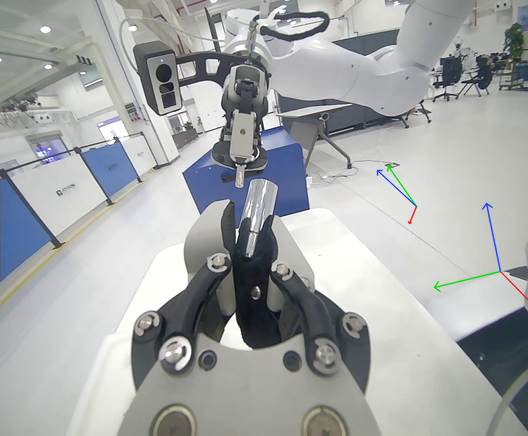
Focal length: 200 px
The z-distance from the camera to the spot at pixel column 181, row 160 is 6.04 m.
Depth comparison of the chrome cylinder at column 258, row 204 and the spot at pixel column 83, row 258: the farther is the spot at pixel column 83, row 258.
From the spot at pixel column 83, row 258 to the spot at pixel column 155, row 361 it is 2.89 m.
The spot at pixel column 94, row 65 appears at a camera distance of 4.32 m.
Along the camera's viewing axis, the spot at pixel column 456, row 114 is 3.31 m out.
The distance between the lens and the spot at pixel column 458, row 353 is 0.23 m.
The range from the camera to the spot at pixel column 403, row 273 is 1.07 m.
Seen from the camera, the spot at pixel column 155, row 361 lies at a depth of 0.06 m.
